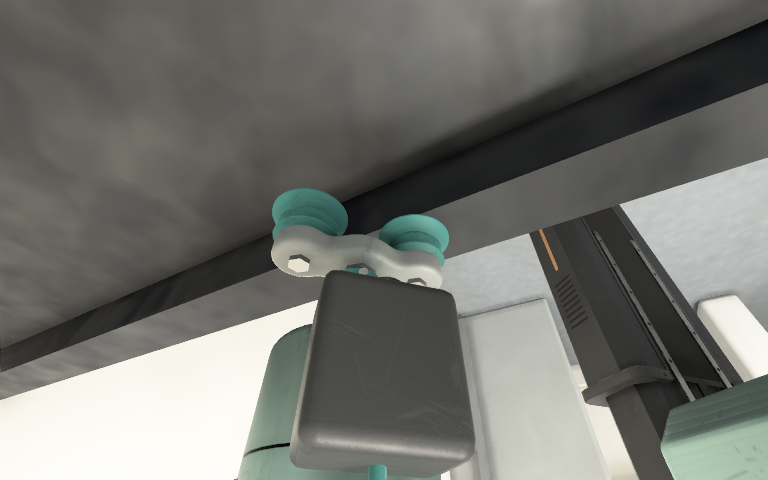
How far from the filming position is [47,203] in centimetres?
23.3

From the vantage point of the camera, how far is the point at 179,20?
0.500 feet

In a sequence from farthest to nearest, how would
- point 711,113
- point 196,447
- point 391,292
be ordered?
point 196,447, point 711,113, point 391,292

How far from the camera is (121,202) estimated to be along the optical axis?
0.231 m

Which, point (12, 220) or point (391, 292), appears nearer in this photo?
point (391, 292)

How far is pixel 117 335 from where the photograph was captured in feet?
0.930

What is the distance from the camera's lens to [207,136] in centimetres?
19.3

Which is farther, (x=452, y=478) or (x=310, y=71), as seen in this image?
(x=452, y=478)

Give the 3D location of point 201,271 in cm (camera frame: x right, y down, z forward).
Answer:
(-14.2, 2.5, 26.5)

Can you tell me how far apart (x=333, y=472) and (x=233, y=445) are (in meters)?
0.779

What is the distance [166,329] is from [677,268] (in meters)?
2.177

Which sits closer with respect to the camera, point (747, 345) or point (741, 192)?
point (741, 192)

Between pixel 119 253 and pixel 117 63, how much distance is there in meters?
0.162

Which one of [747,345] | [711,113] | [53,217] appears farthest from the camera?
[747,345]

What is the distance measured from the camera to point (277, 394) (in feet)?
0.277

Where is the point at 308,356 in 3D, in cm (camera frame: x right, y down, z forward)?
(-1.5, 2.4, 6.9)

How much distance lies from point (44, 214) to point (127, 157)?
0.098 meters

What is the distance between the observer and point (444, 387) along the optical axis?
6.4cm

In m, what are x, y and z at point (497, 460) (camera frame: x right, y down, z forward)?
(0.508, 0.987, 1.523)

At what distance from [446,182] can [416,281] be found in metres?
0.070

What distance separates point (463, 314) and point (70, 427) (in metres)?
1.833

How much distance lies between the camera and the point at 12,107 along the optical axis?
18.4cm

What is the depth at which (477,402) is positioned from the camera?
168.2 centimetres
